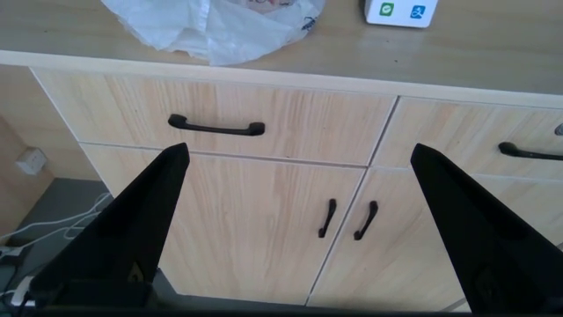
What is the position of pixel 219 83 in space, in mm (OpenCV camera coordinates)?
(-74, -99, 351)

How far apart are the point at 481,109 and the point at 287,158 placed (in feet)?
0.842

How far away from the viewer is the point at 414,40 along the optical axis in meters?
0.410

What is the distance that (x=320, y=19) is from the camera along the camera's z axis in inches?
17.04

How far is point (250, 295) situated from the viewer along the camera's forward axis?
93.7cm

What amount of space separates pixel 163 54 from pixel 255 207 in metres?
0.305

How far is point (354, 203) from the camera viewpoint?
522mm

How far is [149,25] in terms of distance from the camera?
0.279 m

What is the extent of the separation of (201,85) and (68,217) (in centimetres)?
121.7

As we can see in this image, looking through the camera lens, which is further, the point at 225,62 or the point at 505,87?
the point at 505,87

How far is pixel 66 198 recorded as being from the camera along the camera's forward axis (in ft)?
4.191

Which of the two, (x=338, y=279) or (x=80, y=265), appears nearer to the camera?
(x=80, y=265)

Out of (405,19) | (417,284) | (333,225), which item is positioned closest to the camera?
(405,19)

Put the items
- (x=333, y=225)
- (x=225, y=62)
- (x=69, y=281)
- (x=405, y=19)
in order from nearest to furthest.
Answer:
(x=69, y=281), (x=225, y=62), (x=405, y=19), (x=333, y=225)

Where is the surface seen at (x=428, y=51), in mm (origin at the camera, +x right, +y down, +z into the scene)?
(198, -154, 392)

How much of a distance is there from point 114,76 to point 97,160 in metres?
0.187

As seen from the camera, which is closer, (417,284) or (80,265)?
(80,265)

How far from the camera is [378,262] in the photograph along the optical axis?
0.703 m

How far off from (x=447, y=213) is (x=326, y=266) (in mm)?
672

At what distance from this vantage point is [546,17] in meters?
0.509

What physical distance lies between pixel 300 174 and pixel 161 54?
25.7 centimetres

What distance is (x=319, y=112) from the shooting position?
0.373 metres

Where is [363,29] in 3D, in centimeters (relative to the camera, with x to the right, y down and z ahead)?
(11.9, -19.7, 42.2)
